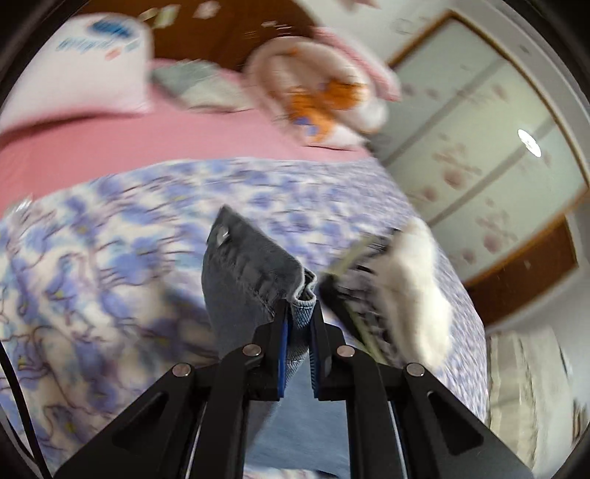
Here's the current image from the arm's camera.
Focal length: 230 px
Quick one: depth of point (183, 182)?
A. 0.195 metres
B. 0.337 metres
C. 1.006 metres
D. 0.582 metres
B. 0.337 metres
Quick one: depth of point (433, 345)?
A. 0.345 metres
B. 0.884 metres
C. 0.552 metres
A. 0.345 metres
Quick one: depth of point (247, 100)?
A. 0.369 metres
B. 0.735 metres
B. 0.735 metres
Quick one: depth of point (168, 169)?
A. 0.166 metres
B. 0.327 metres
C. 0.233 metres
B. 0.327 metres
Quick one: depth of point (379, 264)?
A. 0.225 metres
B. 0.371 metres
B. 0.371 metres
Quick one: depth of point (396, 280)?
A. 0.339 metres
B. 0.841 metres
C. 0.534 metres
A. 0.339 metres
